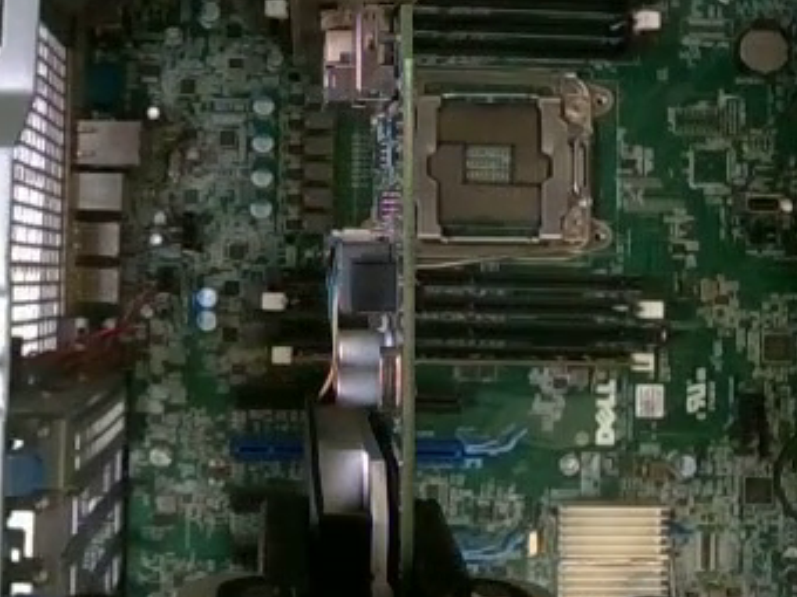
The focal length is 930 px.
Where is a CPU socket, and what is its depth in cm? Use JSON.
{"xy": [502, 139], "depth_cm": 37.3}
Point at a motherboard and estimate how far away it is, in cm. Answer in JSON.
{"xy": [622, 326], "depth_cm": 37.0}
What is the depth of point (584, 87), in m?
0.374
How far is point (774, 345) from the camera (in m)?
0.376
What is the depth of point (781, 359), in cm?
37.6
